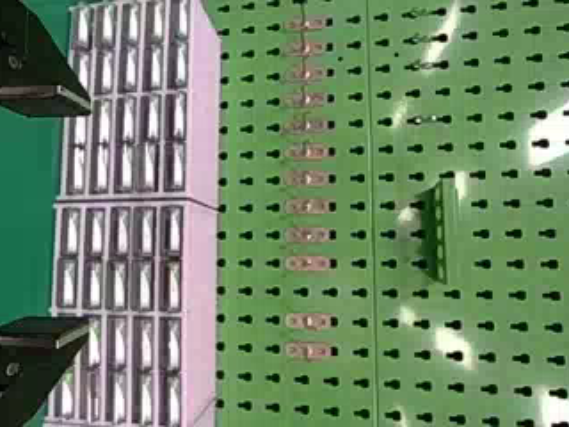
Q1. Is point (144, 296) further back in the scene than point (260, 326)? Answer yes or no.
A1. No

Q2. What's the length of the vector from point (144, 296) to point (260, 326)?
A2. About 8.8 inches

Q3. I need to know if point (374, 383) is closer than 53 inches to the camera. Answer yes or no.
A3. Yes

